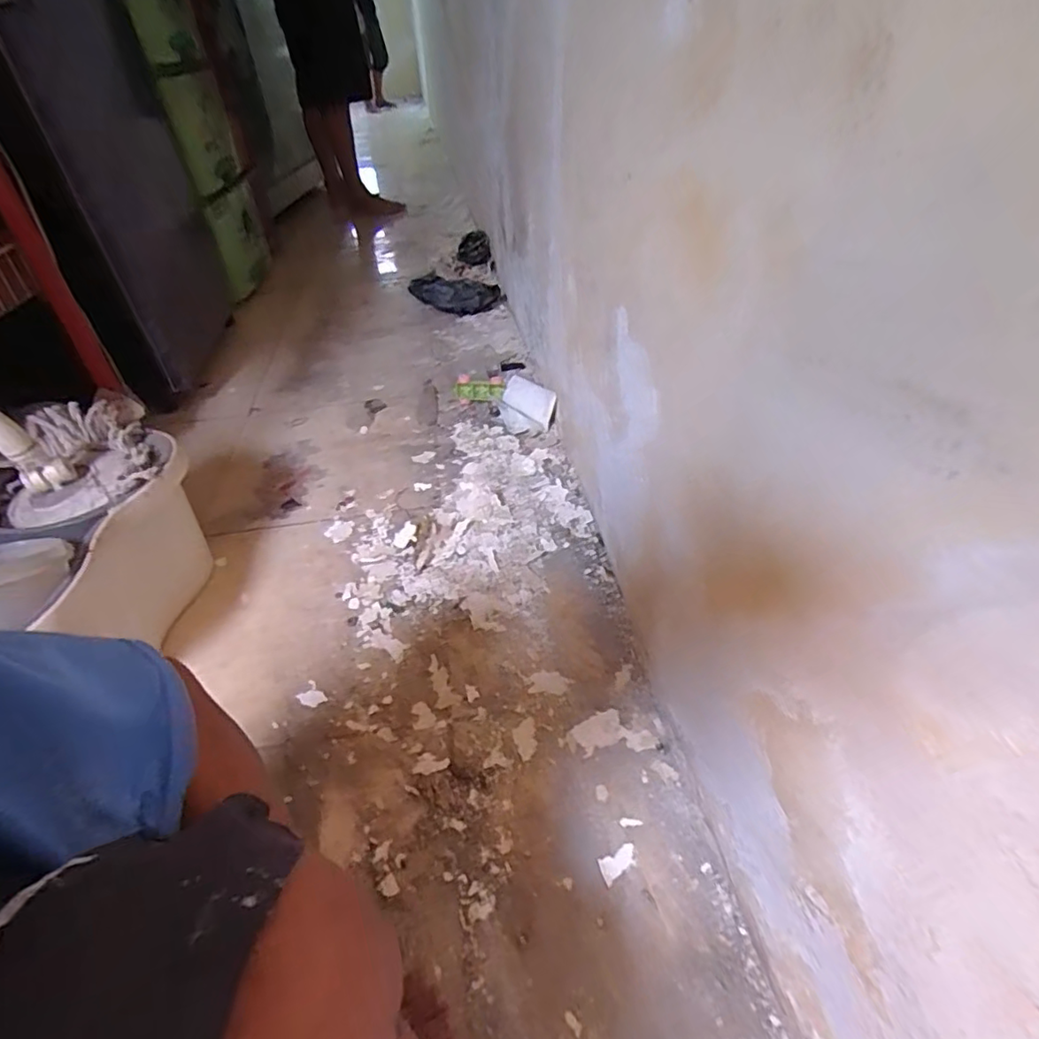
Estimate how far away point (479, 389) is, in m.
1.14
